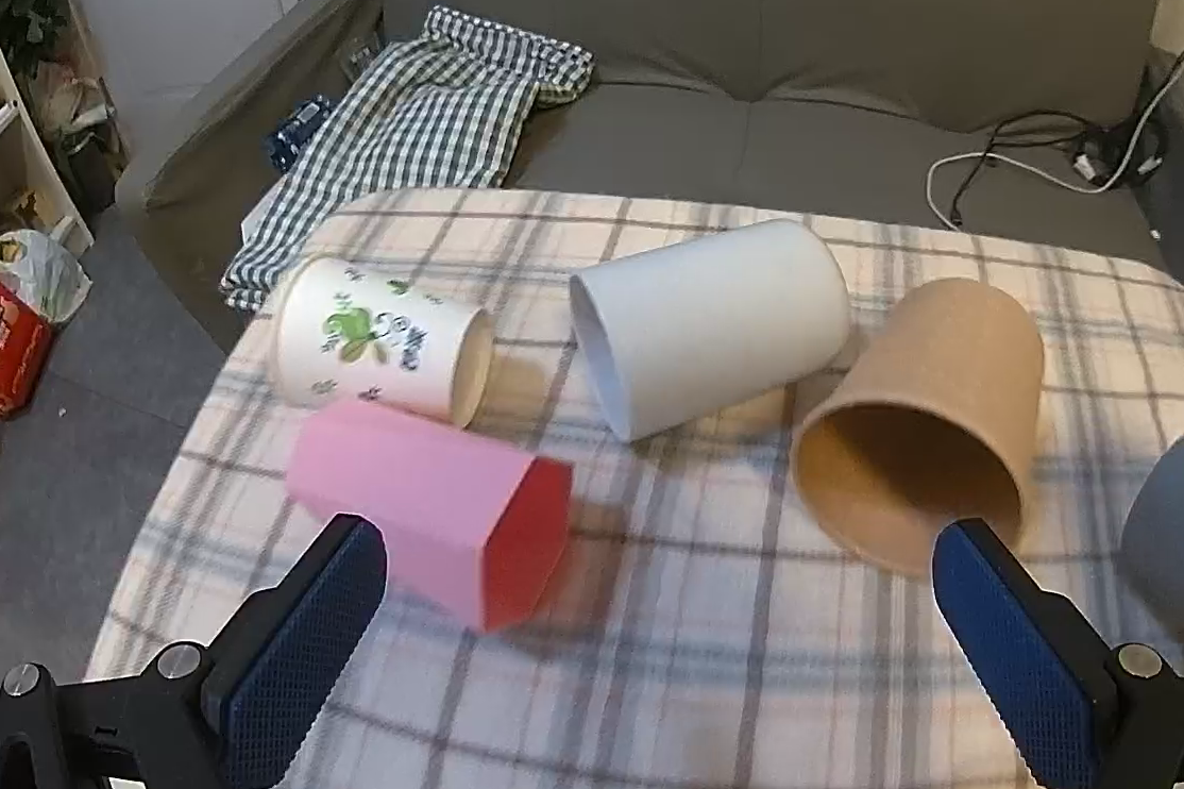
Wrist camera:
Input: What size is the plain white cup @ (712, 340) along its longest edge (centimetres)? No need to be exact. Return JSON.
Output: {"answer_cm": 12}
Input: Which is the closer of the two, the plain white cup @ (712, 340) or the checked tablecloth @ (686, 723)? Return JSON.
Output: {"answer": "checked tablecloth"}
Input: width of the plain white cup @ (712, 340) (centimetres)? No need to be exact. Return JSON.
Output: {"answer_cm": 7}
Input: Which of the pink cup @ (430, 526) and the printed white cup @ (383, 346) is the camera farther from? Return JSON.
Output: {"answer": "printed white cup"}
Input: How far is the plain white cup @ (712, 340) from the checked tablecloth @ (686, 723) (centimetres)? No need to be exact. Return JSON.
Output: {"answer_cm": 14}
